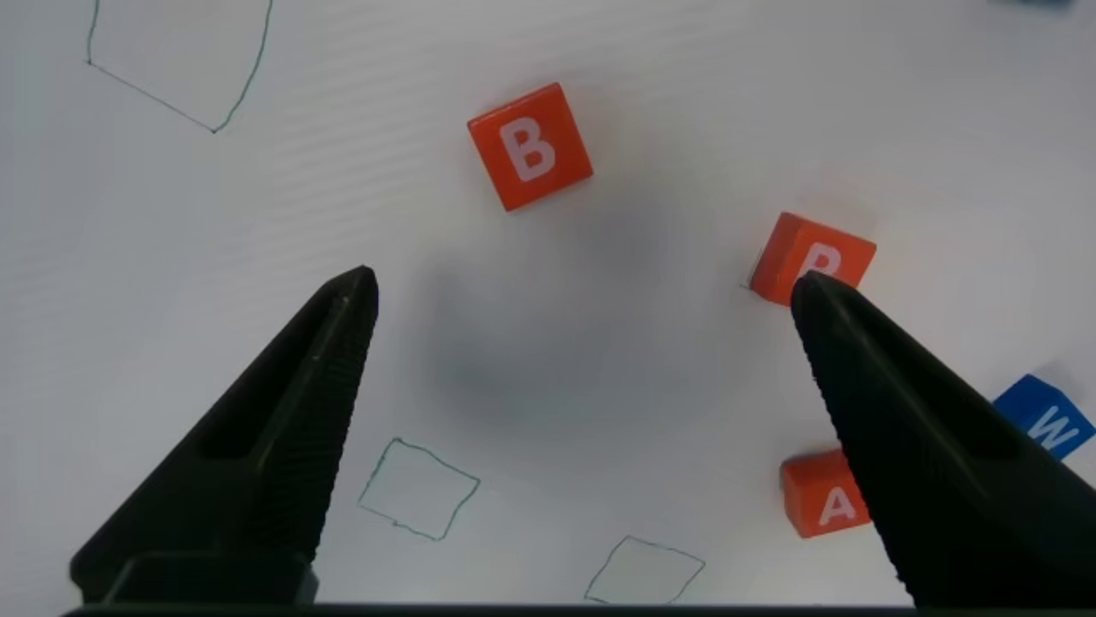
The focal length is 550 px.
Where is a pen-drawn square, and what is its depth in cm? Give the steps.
Position in the image: (416, 494)
Endpoints: (376, 468), (455, 512)
Apparent span = √((455 − 376)² + (512 − 468)²) = 90 px
Real span ≈ 3.8 cm
Depth = focal length × real span / apparent span = 550 × 3.8 / 90 = 23.2 cm
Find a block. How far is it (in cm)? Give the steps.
Position in the image: (526, 137)
Endpoints: (512, 101), (552, 192)
Apparent span = √((552 − 512)² + (192 − 101)²) = 99 px
Real span ≈ 2.9 cm
Depth = focal length × real span / apparent span = 550 × 2.9 / 99 = 16.1 cm
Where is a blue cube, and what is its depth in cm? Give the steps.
Position in the image: (1033, 403)
Endpoints: (1014, 385), (1076, 447)
Apparent span = √((1076 − 1014)² + (447 − 385)²) = 88 px
Real span ≈ 3.3 cm
Depth = focal length × real span / apparent span = 550 × 3.3 / 88 = 20.6 cm
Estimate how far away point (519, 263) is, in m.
0.194
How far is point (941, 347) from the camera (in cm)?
21.9
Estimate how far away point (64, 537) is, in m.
0.219
